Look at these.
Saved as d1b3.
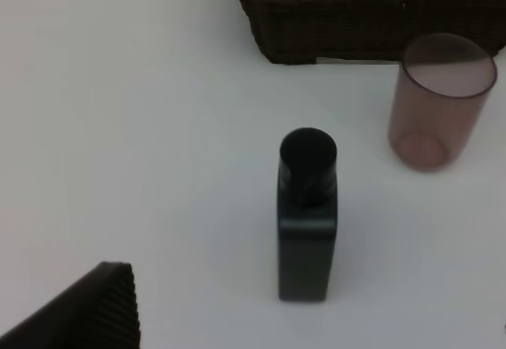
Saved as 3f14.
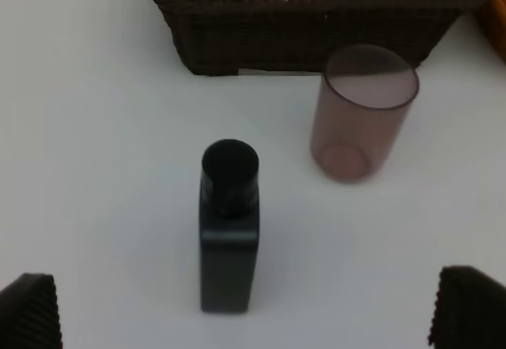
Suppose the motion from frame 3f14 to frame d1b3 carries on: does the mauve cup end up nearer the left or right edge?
right

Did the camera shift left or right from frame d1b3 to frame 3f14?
right

